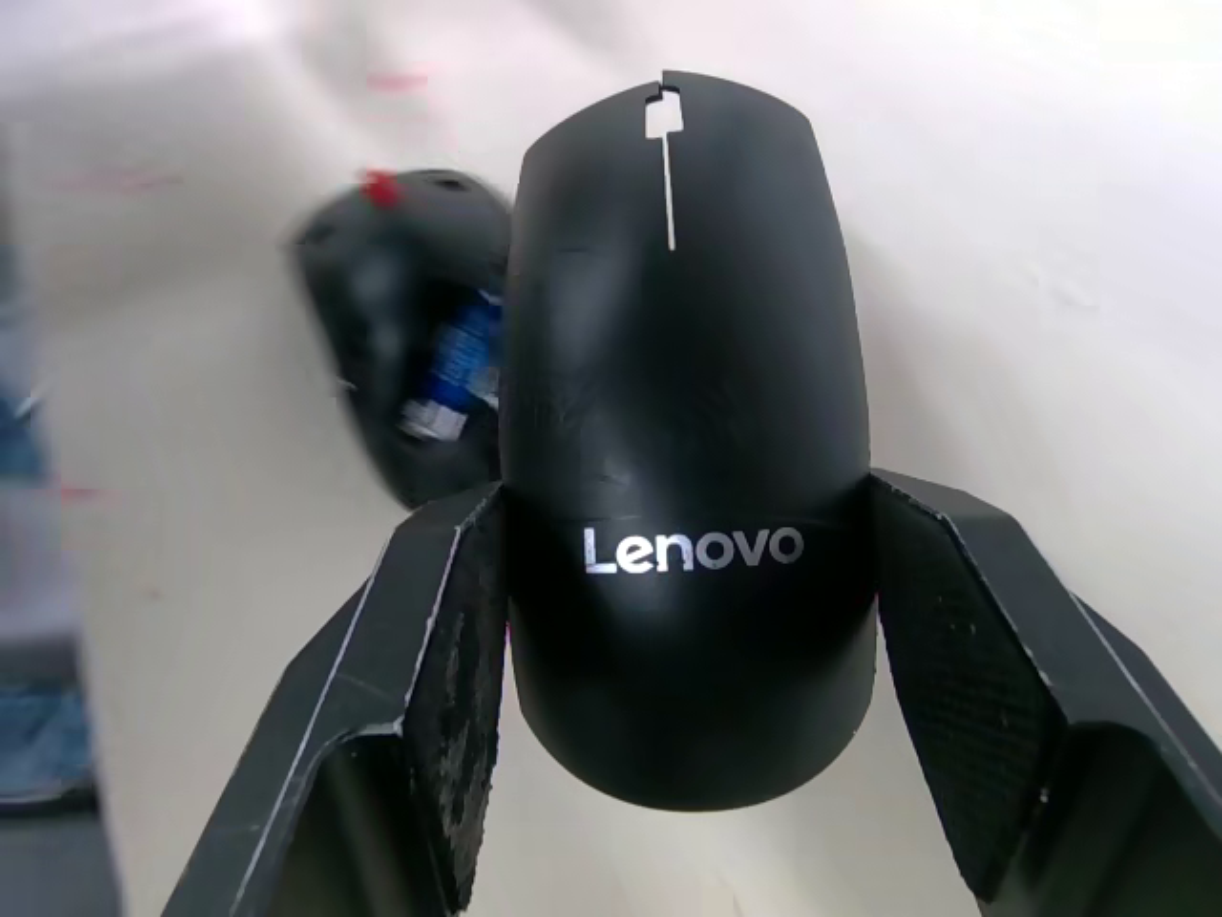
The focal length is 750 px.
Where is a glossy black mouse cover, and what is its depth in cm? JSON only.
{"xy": [684, 425], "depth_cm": 8.9}
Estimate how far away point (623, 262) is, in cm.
9.7
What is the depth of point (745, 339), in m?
0.093
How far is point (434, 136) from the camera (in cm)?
24.3
